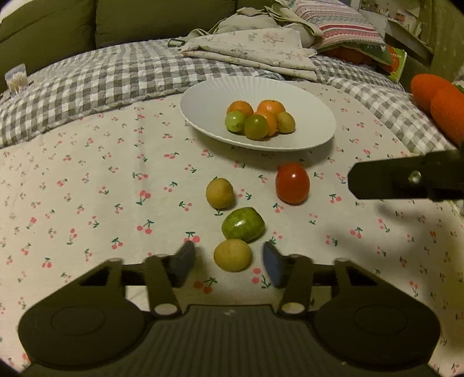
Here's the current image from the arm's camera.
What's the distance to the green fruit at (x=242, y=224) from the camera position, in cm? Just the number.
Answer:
16.7
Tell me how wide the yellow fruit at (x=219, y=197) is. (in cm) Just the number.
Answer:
2.6
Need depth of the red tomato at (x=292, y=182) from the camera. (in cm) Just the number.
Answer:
19.4
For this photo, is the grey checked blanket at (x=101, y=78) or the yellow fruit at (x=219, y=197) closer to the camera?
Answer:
yellow fruit
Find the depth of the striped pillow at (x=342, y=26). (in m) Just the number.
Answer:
0.434
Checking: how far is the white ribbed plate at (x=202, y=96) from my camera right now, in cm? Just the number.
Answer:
29.2
